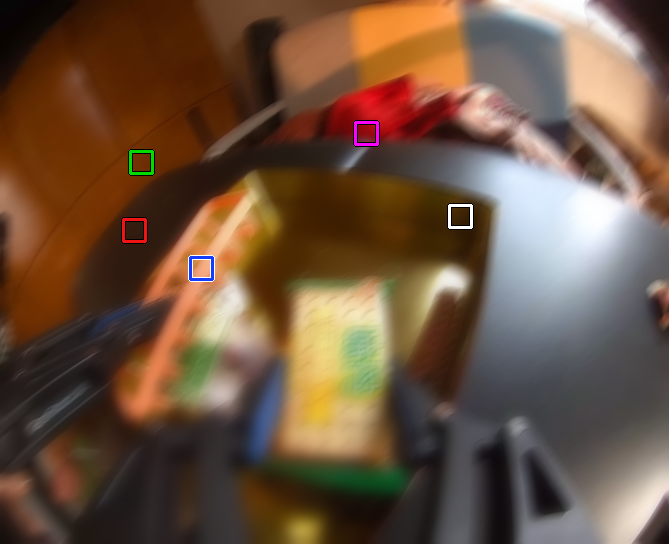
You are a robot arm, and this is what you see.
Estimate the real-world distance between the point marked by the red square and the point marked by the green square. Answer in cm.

64.7cm

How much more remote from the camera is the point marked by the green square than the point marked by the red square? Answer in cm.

31.7cm

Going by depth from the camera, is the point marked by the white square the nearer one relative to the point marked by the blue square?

no

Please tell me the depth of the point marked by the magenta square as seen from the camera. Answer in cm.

50.8cm

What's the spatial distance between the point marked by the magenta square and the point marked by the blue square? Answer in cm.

53.4cm

